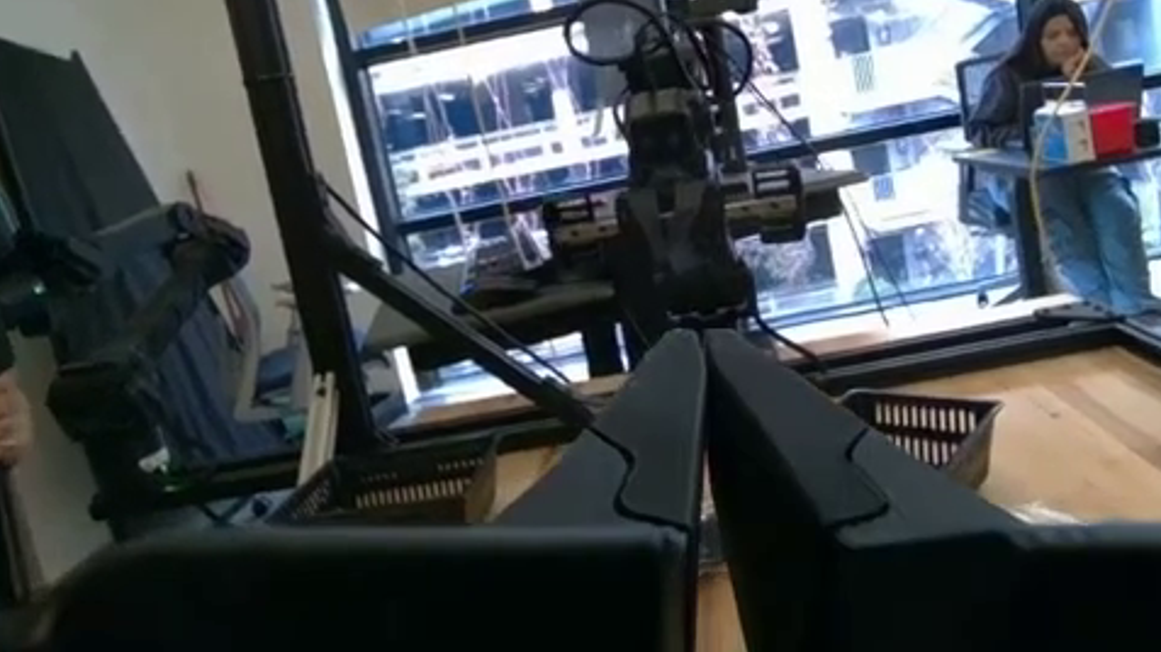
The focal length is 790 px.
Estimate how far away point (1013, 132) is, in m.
2.525
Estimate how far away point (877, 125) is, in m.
3.469
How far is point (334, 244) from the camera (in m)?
0.723
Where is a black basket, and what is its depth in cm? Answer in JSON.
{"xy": [385, 490], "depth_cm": 66.5}
